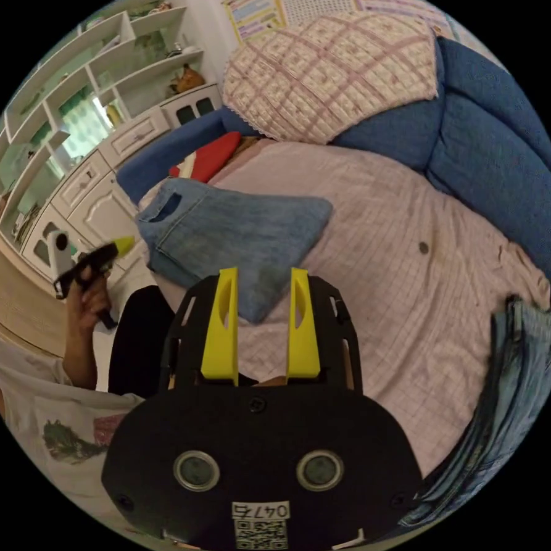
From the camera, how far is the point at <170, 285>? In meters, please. approx. 0.360 m
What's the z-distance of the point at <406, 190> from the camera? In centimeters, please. approx. 35.1 cm
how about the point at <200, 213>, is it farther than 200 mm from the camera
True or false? true
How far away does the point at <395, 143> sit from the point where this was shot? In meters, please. approx. 0.350 m
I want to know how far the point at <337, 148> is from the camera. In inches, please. approx. 18.8 in
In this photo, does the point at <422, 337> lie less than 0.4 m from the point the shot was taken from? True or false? true
